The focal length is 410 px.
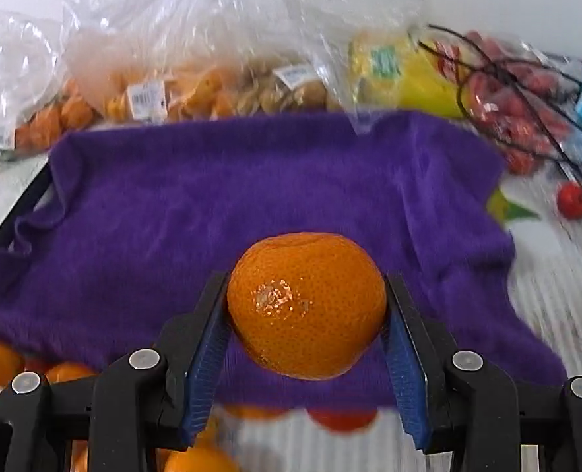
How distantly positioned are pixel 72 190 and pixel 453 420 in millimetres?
346

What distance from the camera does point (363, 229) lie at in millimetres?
265

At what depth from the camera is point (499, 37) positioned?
0.35m

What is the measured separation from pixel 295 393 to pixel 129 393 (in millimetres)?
131

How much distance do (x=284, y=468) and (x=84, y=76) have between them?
1.183 ft

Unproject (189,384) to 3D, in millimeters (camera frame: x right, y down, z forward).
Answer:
(-20, 30, 75)

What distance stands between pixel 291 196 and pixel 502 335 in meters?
0.18

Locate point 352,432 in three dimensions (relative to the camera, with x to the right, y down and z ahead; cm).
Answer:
(2.9, 9.7, 18.2)

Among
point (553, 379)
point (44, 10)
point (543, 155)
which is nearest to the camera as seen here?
point (553, 379)

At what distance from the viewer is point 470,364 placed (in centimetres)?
7.6

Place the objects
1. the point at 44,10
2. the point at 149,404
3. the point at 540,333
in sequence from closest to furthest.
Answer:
1. the point at 149,404
2. the point at 540,333
3. the point at 44,10

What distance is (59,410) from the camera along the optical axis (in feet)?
0.22

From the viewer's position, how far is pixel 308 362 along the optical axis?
100mm

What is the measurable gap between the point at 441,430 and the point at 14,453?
75 millimetres

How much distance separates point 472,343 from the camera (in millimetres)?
163

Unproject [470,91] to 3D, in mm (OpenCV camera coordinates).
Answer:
(155, -121, 310)

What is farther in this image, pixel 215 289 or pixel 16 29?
pixel 16 29

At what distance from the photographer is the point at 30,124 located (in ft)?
1.24

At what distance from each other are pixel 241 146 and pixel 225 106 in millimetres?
69

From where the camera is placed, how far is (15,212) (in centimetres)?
28.1

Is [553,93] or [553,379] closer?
[553,379]

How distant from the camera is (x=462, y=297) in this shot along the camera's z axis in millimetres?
185
